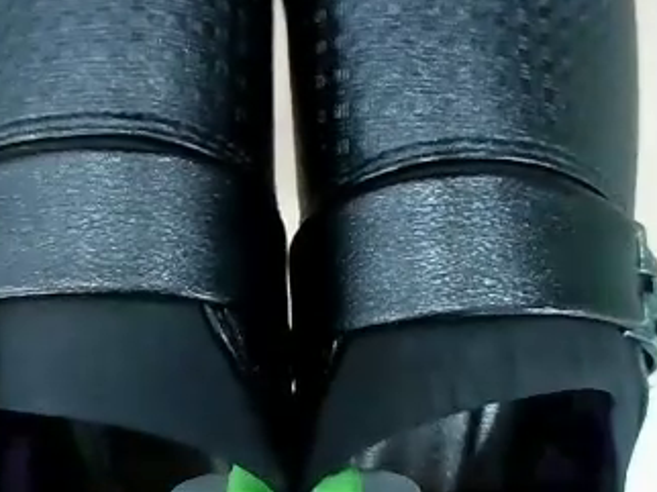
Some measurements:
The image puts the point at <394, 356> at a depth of 10.8cm.
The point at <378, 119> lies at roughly 11.6cm from the camera.
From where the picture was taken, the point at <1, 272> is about 10.2cm away.
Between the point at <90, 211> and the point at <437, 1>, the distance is 6.3cm.
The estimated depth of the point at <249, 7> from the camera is 12.2cm.
